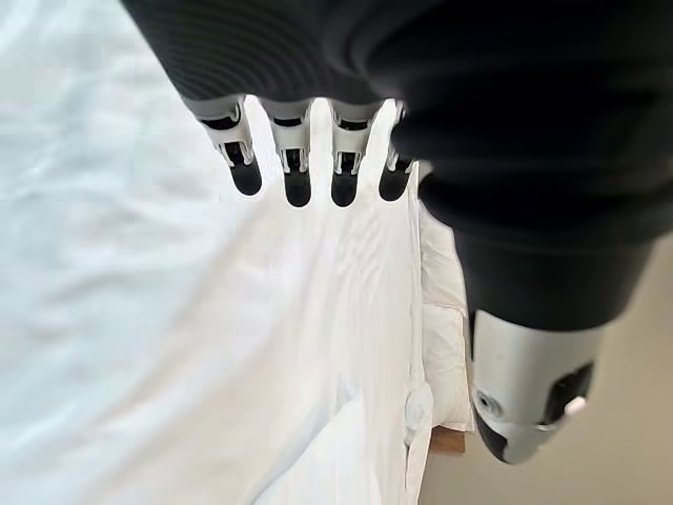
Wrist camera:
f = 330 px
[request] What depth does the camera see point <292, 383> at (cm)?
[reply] 30.9
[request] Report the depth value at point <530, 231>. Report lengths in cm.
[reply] 5.3
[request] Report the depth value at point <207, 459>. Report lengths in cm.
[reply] 21.3
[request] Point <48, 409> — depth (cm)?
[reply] 17.0
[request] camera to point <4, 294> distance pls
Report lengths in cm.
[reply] 18.1
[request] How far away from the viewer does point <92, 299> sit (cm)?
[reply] 18.2
